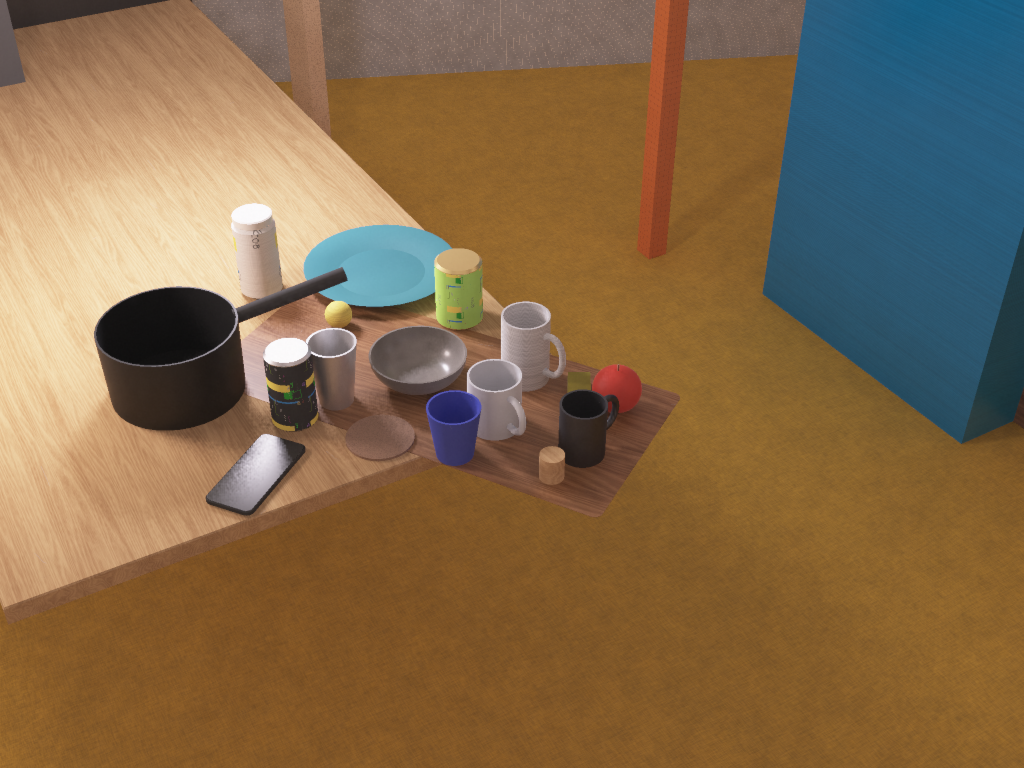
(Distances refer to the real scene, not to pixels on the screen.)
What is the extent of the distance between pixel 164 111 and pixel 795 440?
156.1 centimetres

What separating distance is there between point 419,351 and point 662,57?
5.137 feet

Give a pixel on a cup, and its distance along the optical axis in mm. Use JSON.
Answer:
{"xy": [334, 366], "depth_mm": 1784}

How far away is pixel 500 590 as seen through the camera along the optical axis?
255.8cm

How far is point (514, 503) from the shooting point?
276.0cm

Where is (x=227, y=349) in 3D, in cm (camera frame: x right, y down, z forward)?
(-39.9, -4.8, 178.9)

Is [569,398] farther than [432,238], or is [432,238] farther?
[432,238]

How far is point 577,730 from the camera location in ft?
7.508

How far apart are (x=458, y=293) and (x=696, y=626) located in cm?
92.1

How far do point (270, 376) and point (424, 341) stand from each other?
0.278 metres

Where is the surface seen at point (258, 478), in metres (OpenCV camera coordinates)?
(-0.340, 0.127, 1.713)

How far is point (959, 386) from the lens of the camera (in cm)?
286.9

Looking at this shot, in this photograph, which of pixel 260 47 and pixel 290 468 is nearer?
pixel 290 468

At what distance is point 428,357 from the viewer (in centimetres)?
193.1

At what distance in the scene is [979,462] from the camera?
2875 mm

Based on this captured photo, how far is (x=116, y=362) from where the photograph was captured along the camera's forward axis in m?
1.744

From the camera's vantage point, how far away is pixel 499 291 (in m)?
3.420

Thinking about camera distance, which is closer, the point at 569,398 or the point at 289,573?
the point at 569,398
